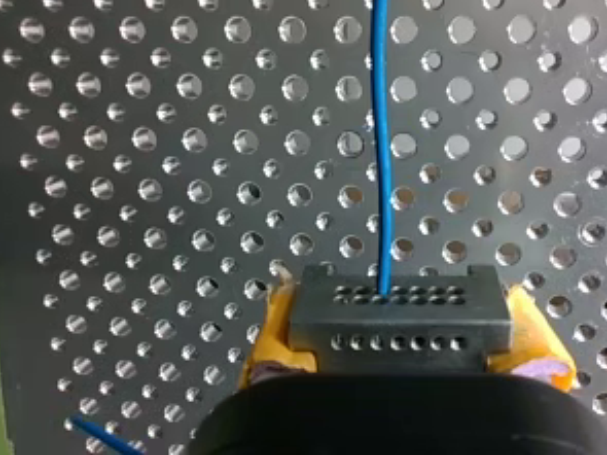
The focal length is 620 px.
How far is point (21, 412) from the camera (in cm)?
28.3
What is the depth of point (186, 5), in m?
0.223
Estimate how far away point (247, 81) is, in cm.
22.9
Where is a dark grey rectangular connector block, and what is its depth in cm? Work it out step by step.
Pixel: (433, 326)
Endpoints: (291, 319), (509, 319)
Apparent size = 509 - 291 = 218 px
Actual size: about 4.0 cm
Distance from the camera = focal length * actual size / apparent size = 620 * 4.0 / 218 = 11.4 cm
